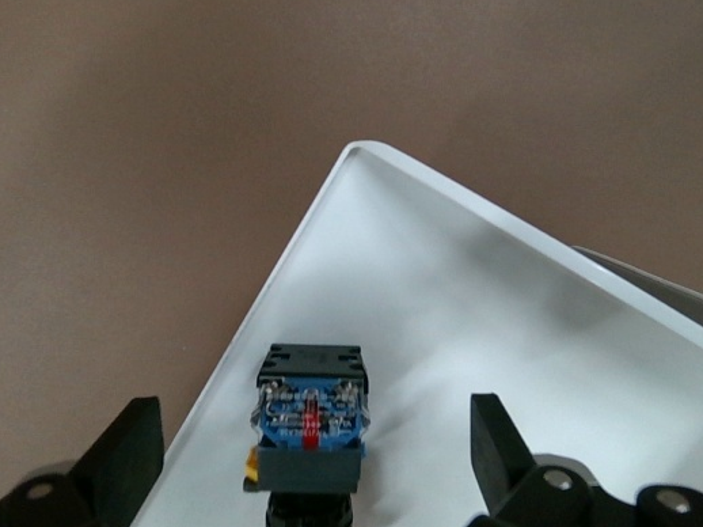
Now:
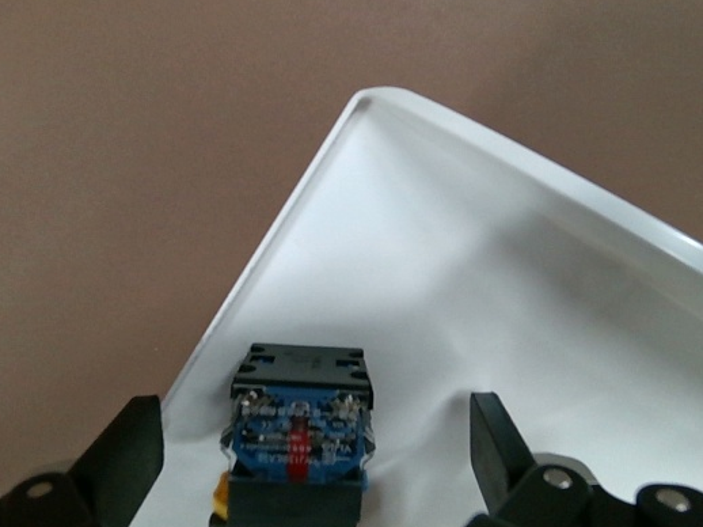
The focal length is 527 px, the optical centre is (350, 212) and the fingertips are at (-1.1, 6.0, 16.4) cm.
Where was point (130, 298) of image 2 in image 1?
[161, 302]
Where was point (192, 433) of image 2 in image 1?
[228, 414]
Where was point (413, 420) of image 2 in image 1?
[401, 398]
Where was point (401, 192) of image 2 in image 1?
[384, 220]
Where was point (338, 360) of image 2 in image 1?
[340, 356]
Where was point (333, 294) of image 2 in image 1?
[335, 300]
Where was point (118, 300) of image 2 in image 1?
[150, 305]
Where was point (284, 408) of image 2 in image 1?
[298, 393]
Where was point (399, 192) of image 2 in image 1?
[383, 220]
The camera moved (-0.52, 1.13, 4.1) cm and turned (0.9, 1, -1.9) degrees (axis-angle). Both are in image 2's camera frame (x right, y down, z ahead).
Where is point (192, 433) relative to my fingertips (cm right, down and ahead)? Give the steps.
In image 1: (228, 414)
Lens distortion: small
Corrected for the turn = (228, 414) rotated by (-0.9, -1, 1.9) degrees = (211, 420)
Shift in x = 211 - 192 = 19 px
Pixels from centre = 211 - 350 = -139 px
Depth = (focal length * move right - pixels from centre * move ahead) / shift = (527 * (-0.52) - (-139) * 4.1) / 19 = (-274.04 - (-569.9)) / 19 = 295.86 / 19 = 15.6 cm
Right of the camera = (x - centre x) * depth / focal length = (192 - 350) * 15.6 / 527 = -4.7 cm
Down from the camera = (y - centre y) * depth / focal length = (433 - 212) * 15.6 / 527 = 6.5 cm
From the fingertips = (right, down, depth) - fingertips = (-4.7, 6.5, 15.6) - (-1.1, 6.0, 16.4) = (-3.6, 0.5, -0.8) cm
Between the fingers? maybe
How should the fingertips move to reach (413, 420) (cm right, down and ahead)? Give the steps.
In image 1: (401, 398)
Lens distortion: small
Corrected for the turn = (401, 398) rotated by (-0.9, -1, 1.9) degrees = (386, 409)
Shift in x = 386 - 413 = -27 px
Pixels from centre = 386 - 350 = 36 px
Depth = (focal length * move right - pixels from centre * move ahead) / shift = (527 * (-0.52) - 36 * 4.1) / (-27) = (-274.04 - 147.6) / (-27) = -421.64 / (-27) = 15.6 cm
Right of the camera = (x - centre x) * depth / focal length = (413 - 350) * 15.6 / 527 = 1.9 cm
Down from the camera = (y - centre y) * depth / focal length = (420 - 212) * 15.6 / 527 = 6.2 cm
From the fingertips = (right, down, depth) - fingertips = (1.9, 6.2, 15.6) - (-1.1, 6.0, 16.4) = (3.0, 0.2, -0.8) cm
Between the fingers? maybe
